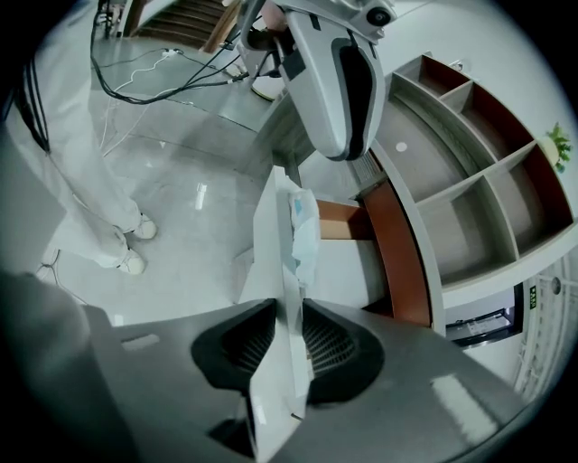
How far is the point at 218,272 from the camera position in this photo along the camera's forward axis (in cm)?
62.6

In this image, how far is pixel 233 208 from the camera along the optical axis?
80.9 centimetres

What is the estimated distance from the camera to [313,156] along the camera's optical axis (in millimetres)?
793

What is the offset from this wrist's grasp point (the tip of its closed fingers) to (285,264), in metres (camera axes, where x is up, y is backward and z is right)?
(0.025, -0.004, 0.005)

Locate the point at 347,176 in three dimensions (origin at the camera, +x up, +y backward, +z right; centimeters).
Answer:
(9.3, -21.7, 10.2)

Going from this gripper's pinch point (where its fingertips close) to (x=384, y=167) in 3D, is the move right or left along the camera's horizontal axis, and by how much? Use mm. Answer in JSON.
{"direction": "right", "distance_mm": 116}

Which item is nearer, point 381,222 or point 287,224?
point 287,224

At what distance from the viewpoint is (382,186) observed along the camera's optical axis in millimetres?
174

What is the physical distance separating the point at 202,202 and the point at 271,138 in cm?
54.3

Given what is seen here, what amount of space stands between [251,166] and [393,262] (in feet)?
3.22

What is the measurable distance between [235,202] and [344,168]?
2.476 ft

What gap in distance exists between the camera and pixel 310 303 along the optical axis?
0.10m

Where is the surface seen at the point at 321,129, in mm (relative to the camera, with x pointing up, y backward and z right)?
(68, -78, 22)

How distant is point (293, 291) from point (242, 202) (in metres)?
0.85

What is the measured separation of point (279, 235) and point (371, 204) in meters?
0.17

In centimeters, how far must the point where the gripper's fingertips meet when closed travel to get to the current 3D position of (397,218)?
17.8

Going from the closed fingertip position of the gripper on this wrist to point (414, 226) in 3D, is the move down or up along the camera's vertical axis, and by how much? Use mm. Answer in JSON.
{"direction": "up", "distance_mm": 57}

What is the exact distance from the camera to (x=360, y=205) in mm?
208

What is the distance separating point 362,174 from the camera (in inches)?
7.63

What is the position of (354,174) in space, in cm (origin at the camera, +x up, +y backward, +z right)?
(9.5, -20.6, 11.1)

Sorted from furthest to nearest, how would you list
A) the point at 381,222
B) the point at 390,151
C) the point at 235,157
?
the point at 235,157, the point at 390,151, the point at 381,222

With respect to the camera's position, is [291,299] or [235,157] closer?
[291,299]

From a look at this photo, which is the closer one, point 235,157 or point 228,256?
point 228,256

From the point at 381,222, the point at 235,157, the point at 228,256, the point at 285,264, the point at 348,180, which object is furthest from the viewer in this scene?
the point at 235,157

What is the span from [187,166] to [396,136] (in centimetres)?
116.9

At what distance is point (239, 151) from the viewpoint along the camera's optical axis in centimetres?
85.1

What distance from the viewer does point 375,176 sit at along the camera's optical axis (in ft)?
0.58
